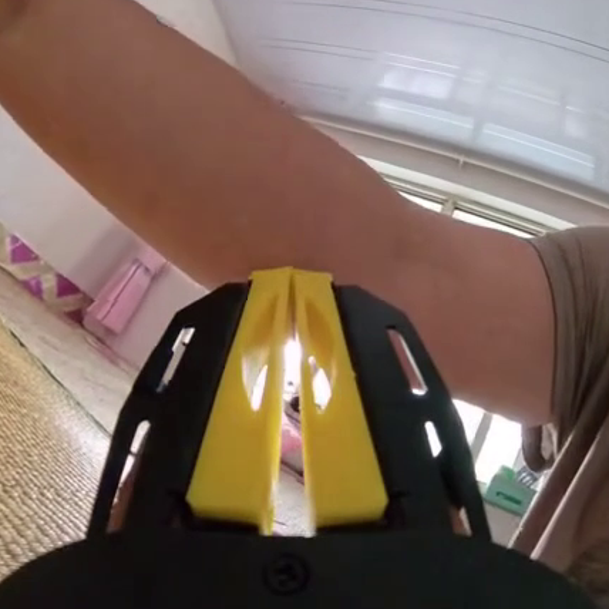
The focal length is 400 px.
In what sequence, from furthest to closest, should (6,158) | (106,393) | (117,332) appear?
(117,332) → (6,158) → (106,393)

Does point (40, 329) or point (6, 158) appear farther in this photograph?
point (6, 158)

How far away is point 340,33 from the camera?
7.581 feet

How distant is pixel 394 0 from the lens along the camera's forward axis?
188.7 centimetres

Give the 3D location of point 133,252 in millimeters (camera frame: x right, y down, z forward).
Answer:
(-1260, -366, 2763)

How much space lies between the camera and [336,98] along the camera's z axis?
296.4 cm

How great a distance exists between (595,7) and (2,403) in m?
2.56

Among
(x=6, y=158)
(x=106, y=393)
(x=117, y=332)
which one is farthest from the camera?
(x=117, y=332)

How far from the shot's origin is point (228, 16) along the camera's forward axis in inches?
99.46

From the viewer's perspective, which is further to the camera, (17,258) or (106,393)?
(17,258)

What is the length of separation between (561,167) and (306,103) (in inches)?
83.92

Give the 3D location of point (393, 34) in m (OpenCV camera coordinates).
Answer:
(0.577, -1.690, 2.139)

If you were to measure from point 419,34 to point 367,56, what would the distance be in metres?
0.45

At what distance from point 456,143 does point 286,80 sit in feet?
4.85

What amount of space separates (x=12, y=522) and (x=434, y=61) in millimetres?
2816

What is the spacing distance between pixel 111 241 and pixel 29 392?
8.397 feet

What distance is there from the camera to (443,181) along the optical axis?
285.0 centimetres

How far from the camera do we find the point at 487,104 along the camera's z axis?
7.600 ft

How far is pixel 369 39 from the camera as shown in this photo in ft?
7.39

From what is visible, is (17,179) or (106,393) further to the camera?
(17,179)

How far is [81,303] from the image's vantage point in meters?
2.74

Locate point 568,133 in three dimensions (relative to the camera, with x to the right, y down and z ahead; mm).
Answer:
(1772, -1096, 2169)

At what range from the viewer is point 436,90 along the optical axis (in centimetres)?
242.0
